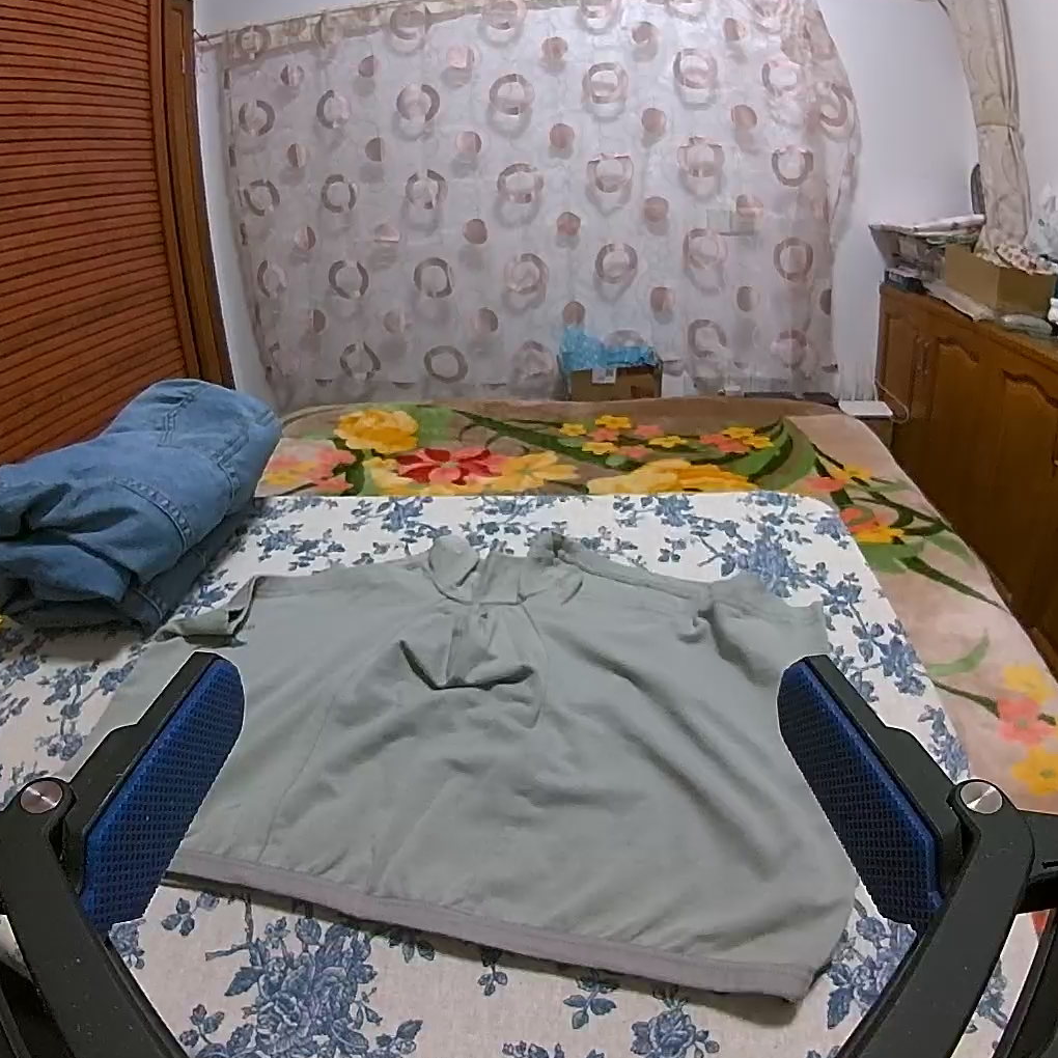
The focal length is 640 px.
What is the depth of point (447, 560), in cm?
47.4
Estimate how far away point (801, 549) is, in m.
0.45
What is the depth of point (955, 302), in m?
1.51
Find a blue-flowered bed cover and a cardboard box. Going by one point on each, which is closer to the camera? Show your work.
Blue-flowered bed cover: pixel (304, 1004), depth ≈ 17.9 cm
Cardboard box: pixel (644, 377), depth ≈ 201.4 cm
Depths: 17.9 < 201.4
Closer: blue-flowered bed cover
